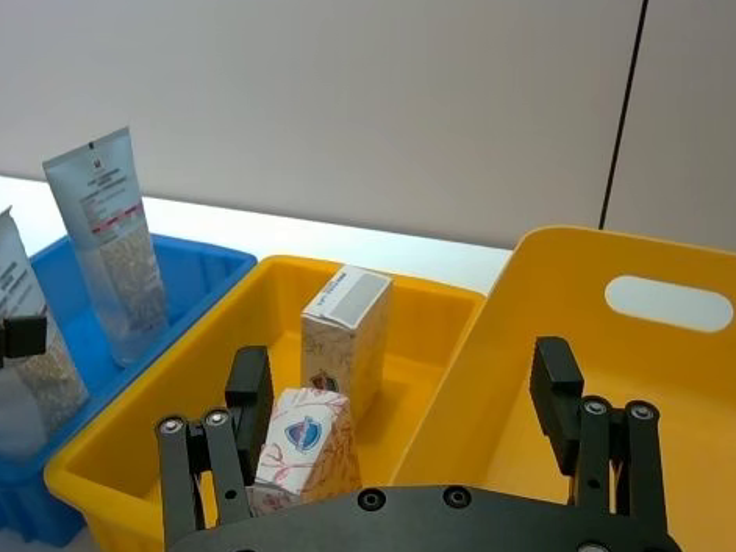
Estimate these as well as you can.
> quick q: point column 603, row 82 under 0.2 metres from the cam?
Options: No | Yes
No
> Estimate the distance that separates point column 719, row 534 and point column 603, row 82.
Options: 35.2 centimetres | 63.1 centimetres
35.2 centimetres
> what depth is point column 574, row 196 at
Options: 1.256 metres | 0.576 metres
0.576 metres
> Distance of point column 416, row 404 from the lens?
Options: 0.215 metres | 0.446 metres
0.446 metres
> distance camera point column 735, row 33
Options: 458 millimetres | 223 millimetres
458 millimetres
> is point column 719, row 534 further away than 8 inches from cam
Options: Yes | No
Yes
